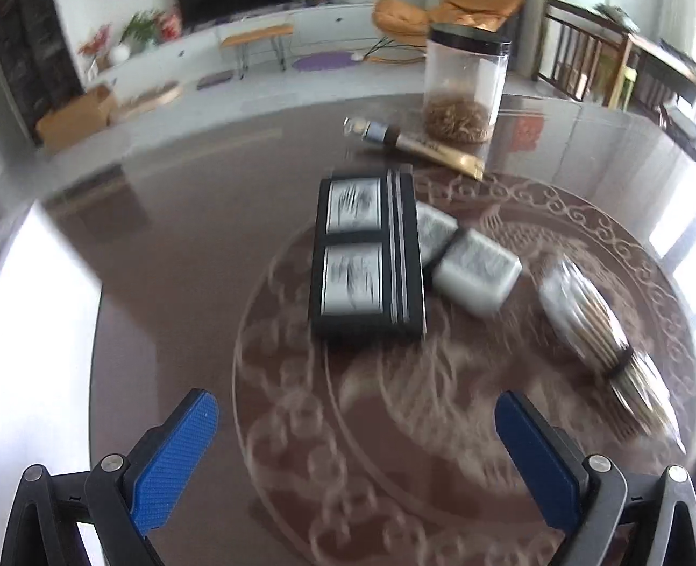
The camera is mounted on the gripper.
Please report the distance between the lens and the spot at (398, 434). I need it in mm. About 154 millimetres
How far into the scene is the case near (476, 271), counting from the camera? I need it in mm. About 189 millimetres
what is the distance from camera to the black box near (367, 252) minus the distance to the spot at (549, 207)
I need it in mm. About -81 millimetres
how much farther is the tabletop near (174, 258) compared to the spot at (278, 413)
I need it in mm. About 71 millimetres
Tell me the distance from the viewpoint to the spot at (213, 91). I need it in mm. About 1856 millimetres
